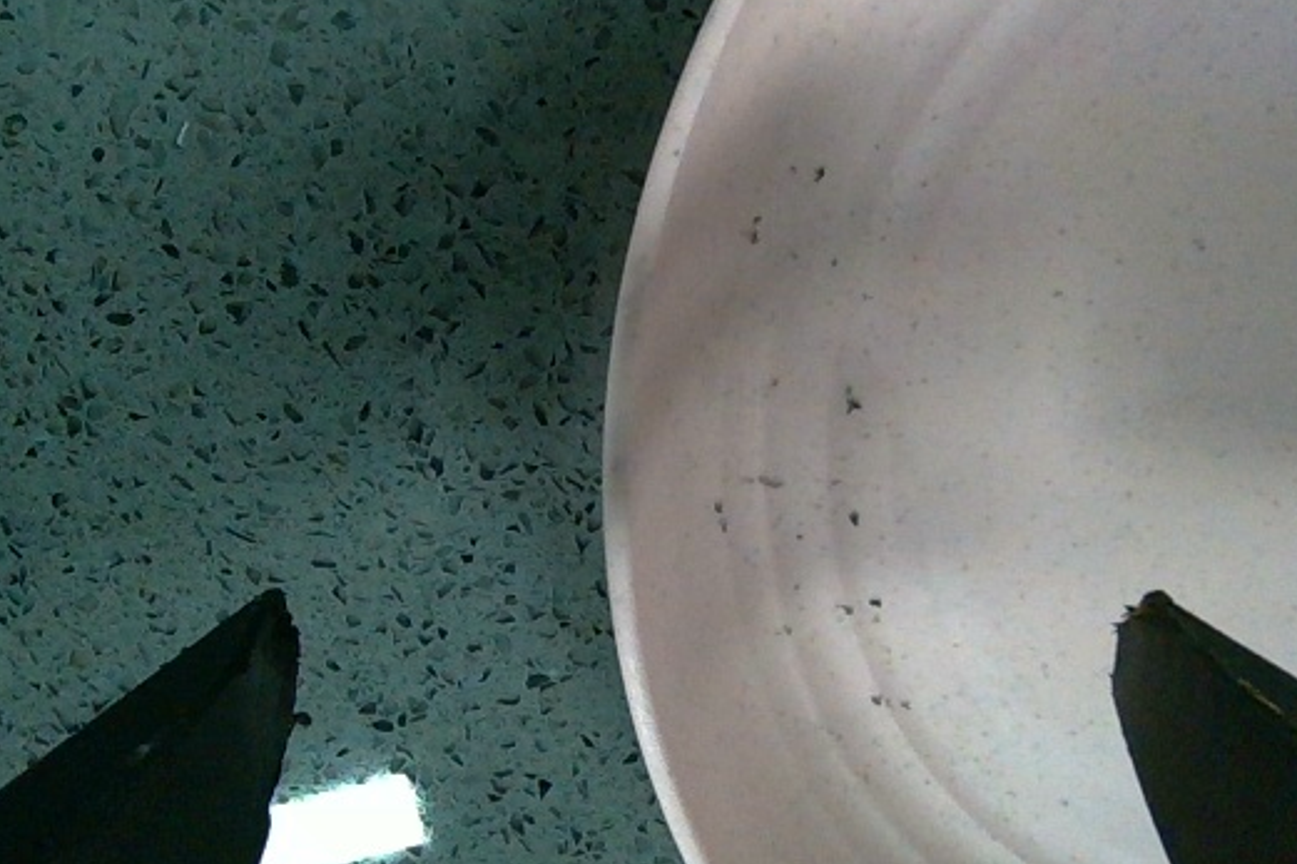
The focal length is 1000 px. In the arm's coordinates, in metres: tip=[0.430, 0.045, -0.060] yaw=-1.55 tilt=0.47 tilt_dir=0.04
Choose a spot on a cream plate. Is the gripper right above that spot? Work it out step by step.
Cream plate: pixel (1016, 329)
Where the gripper would land: (689, 595)
Error right in the picture ≈ 0.044 m
Error up in the picture ≈ 0.033 m
Picture right, in the arm's axes = (cos(yaw), sin(yaw)) = (cos(-1.55), sin(-1.55)) = (0.021, -1.000)
Picture up, in the arm's axes = (-sin(yaw), cos(yaw)) = (1.000, 0.021)
Move = error right × picture right + error up × picture up = 0.044 × (0.021, -1.000) + 0.033 × (1.000, 0.021) = (0.034, -0.043) m
Goal = tip + move = (0.430, 0.045) + (0.034, -0.043) = (0.464, 0.002) m
Length of the move = √(0.034² + (-0.043)²) = 0.055 m
Lined up (within 0.02 m)? 0.055 ≥ 0.02, so no
